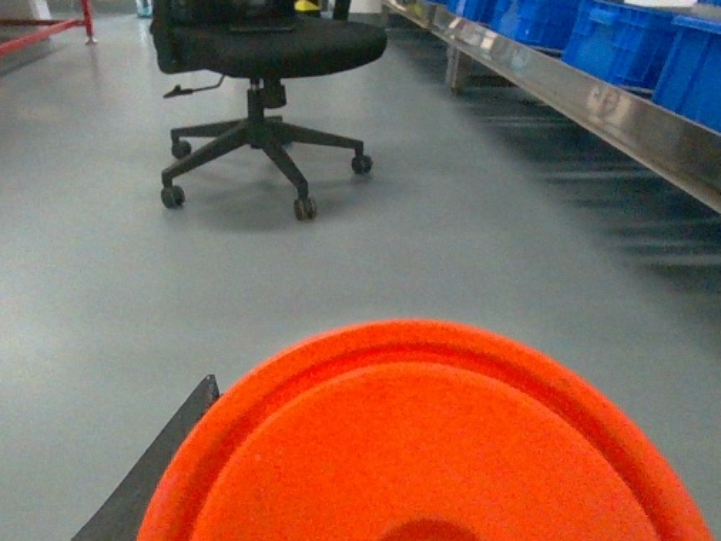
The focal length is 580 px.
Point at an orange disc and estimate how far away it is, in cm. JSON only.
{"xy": [398, 459], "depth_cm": 7.2}
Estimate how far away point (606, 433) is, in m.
0.070
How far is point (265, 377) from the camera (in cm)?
7.5
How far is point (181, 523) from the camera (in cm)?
7.3
